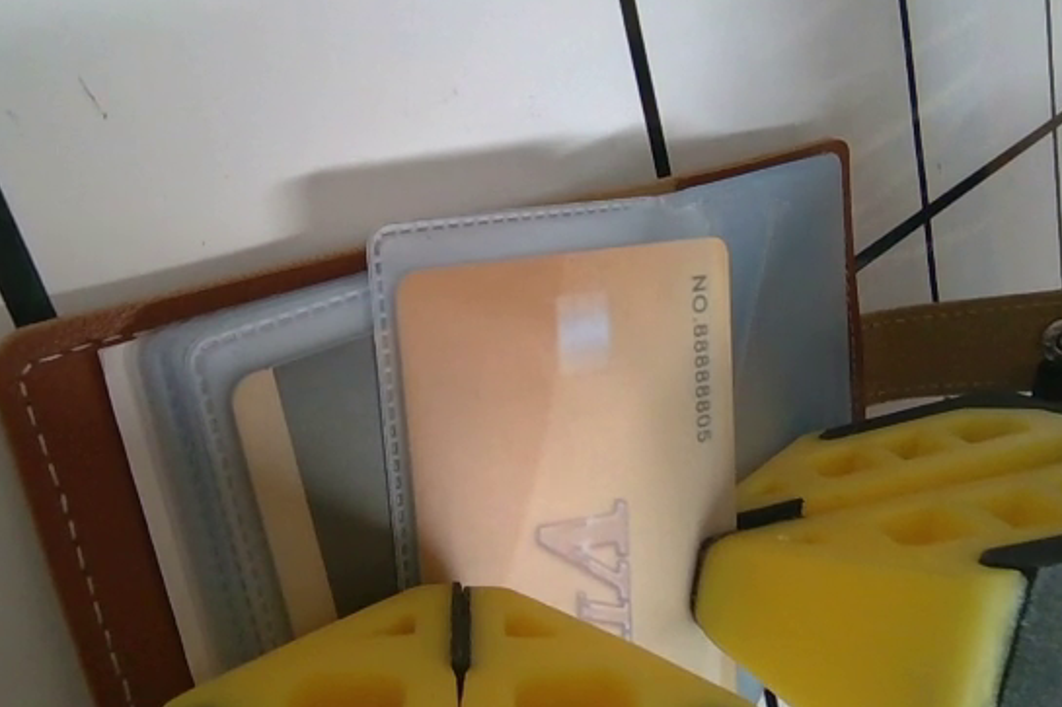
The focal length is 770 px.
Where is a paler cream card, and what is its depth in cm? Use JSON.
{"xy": [279, 499], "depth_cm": 8.7}
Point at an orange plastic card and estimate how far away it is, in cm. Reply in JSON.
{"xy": [560, 419], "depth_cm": 10.2}
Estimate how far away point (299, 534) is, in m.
0.089
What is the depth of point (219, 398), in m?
0.082
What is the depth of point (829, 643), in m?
0.102
